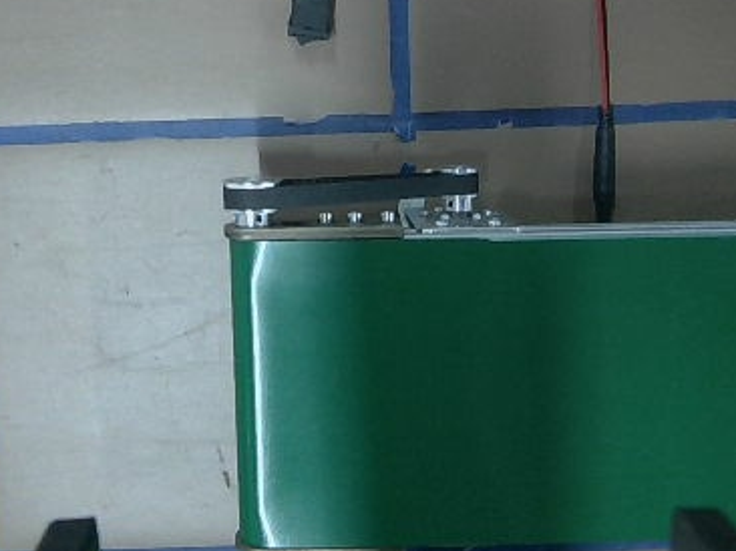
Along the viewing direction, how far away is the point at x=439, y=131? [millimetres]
Roughly 488 millimetres.
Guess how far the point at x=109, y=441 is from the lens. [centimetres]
Roughly 51.6 centimetres.
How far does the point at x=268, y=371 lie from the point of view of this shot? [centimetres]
Roughly 43.6 centimetres.
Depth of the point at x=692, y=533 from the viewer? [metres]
Roughly 0.142 metres.
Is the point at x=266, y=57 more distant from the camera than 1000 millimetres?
No.
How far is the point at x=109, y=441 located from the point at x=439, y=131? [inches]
Roughly 9.7 inches.
